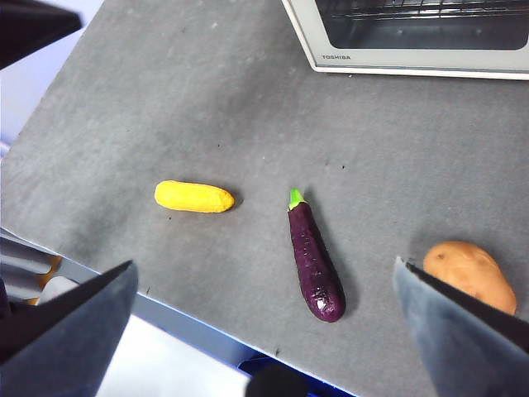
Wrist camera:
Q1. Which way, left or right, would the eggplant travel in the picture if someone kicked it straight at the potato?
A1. right

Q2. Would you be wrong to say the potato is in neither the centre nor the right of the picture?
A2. yes

